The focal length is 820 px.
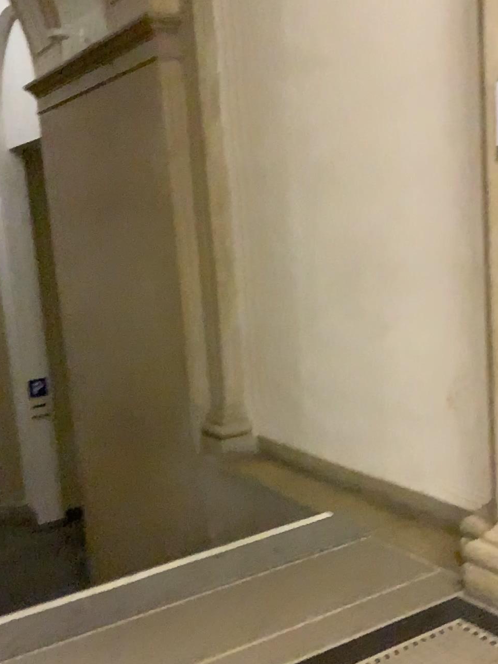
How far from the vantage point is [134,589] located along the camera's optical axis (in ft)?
10.6

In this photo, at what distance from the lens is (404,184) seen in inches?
141

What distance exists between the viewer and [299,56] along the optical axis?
4087 mm

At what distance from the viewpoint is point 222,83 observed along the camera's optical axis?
4.72m

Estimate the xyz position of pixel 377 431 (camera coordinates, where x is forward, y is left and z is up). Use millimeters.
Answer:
(3950, -620, -479)

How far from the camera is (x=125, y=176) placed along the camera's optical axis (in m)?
4.92

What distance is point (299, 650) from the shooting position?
2.69 metres

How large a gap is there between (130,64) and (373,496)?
2.83 metres

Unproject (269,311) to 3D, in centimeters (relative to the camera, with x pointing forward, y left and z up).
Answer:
(469, -12, 12)

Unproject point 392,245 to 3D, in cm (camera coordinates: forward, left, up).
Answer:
(370, -65, 39)

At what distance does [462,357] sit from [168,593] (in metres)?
1.52

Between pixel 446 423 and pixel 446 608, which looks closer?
pixel 446 608

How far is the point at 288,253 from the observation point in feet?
14.5

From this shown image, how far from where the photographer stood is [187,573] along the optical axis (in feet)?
11.0

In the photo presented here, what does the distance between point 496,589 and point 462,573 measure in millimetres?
178

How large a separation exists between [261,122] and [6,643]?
2877 mm

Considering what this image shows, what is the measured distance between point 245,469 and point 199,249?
133cm

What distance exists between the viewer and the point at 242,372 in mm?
4888

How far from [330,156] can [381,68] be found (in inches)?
21.2
